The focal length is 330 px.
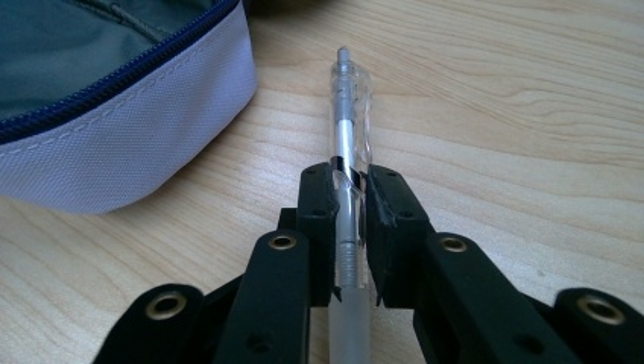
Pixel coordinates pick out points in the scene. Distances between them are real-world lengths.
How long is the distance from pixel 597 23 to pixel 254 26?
184 mm

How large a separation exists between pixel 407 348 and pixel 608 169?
112 millimetres

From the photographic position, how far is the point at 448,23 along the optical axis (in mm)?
176

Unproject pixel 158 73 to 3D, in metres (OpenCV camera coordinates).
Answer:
(-0.049, -0.033, 0.100)

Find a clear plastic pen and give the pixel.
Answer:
[351, 152]

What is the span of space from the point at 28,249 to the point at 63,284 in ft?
0.068

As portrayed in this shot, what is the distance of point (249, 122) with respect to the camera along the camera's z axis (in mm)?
145

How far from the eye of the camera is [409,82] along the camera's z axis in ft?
0.514

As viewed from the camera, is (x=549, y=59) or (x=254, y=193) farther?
(x=549, y=59)

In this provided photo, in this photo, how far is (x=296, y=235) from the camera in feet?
0.243

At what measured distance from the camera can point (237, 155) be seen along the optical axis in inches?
5.40

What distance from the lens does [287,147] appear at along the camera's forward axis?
0.139 metres

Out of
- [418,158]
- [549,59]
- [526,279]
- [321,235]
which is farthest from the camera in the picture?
[549,59]

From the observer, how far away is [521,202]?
128 mm

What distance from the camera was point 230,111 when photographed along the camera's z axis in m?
0.132

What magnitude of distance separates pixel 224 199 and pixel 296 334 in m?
0.087

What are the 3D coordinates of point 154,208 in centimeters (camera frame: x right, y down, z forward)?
(-6.4, 1.0, 12.6)

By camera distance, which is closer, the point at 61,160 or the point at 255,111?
the point at 61,160
